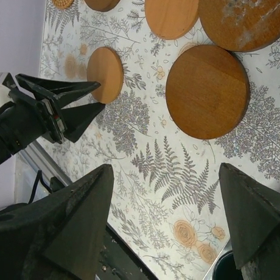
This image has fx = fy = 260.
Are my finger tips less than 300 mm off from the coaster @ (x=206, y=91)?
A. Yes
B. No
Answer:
A. Yes
